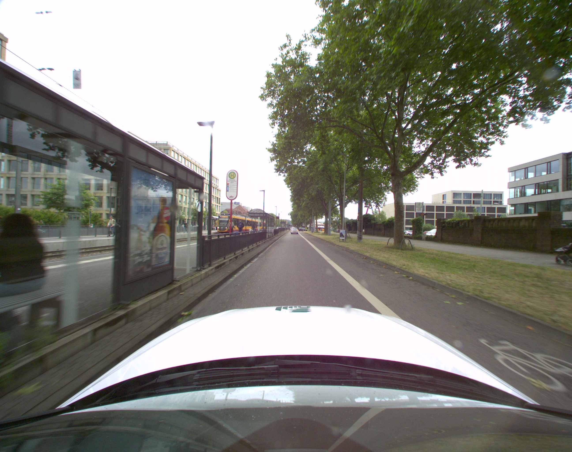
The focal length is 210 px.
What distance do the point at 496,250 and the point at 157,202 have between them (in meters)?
19.4

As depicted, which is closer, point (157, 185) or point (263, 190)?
point (157, 185)

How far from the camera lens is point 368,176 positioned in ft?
75.5

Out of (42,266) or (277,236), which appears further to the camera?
(277,236)

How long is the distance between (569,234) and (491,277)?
38.1 ft

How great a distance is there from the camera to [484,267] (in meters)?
7.83

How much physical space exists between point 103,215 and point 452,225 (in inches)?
2442

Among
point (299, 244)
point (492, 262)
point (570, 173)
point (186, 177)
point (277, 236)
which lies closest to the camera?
point (186, 177)

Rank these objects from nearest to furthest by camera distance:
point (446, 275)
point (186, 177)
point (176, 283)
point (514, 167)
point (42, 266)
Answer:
point (42, 266) → point (176, 283) → point (186, 177) → point (446, 275) → point (514, 167)

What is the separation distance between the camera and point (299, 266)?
28.4ft

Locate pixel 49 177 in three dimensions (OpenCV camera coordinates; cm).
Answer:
(-5269, -1018, 4681)

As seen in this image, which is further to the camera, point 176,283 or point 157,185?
point 176,283

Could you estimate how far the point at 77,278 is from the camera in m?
2.54

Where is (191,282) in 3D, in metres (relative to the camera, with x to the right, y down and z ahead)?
(-2.34, 1.35, 5.07)

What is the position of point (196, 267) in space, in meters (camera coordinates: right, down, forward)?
(-2.58, 1.16, 5.90)

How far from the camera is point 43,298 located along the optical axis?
230cm

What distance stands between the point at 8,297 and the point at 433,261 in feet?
37.5

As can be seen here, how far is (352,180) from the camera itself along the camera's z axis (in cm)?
2497

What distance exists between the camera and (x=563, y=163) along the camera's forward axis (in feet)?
131

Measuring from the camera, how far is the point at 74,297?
2.52 m

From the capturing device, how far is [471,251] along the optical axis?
45.7ft

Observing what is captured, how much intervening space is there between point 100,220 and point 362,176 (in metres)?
50.5

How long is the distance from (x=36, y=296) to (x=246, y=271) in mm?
5422
